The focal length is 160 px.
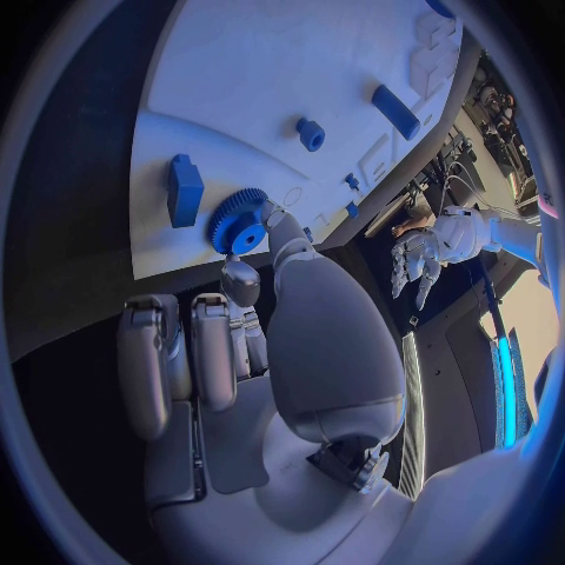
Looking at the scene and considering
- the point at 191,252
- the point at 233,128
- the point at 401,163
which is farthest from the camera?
the point at 401,163

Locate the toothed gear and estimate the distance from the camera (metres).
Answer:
(238,225), 0.121 metres

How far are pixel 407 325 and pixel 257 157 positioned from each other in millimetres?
2920

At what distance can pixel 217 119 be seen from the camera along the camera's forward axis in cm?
5.2

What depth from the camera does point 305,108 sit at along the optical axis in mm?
69

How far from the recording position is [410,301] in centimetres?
205.0

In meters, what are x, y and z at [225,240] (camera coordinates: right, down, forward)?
(-0.045, -0.029, 0.129)

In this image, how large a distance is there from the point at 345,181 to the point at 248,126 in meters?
0.18

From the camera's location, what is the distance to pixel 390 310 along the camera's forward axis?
2.13 meters

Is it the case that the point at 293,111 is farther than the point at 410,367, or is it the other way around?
the point at 410,367

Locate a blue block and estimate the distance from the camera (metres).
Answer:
[184,190], 0.057 metres

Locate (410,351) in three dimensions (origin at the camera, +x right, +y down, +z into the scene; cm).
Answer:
(204.8, 85.4, 187.1)

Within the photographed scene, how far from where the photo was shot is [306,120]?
0.07 meters

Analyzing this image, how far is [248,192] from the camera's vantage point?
0.376 feet

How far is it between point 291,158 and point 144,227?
0.354ft

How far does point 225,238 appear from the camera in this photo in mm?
127

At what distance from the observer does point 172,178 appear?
0.06m

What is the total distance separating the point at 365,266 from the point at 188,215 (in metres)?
2.62

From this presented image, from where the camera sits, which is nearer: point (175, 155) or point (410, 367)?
point (175, 155)
